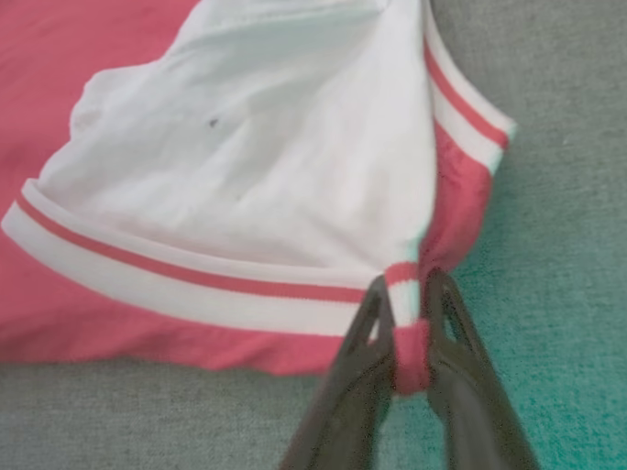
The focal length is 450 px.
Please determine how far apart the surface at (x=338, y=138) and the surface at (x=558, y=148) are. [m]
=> 0.062 m
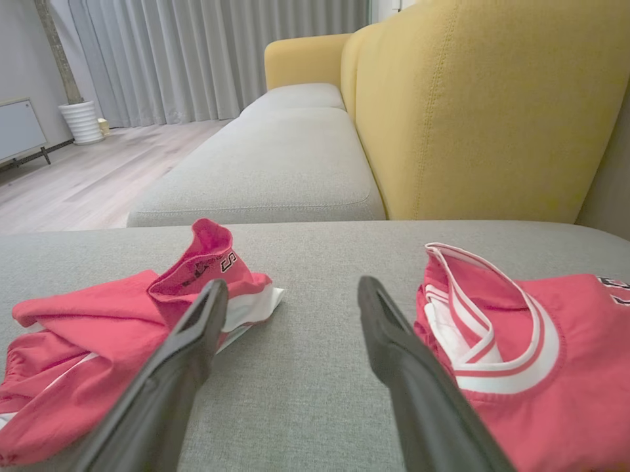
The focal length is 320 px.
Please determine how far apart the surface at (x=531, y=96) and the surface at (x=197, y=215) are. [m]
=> 0.594 m
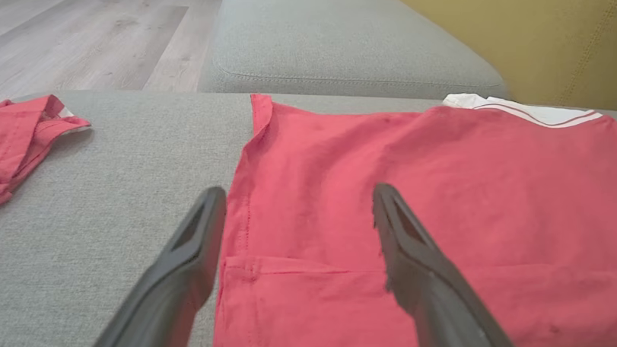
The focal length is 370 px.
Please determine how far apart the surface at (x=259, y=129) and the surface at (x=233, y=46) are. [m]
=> 0.402 m
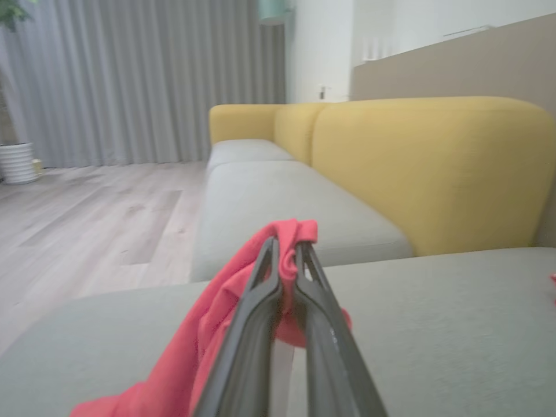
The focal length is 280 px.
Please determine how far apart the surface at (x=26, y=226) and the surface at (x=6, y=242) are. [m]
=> 0.249 m
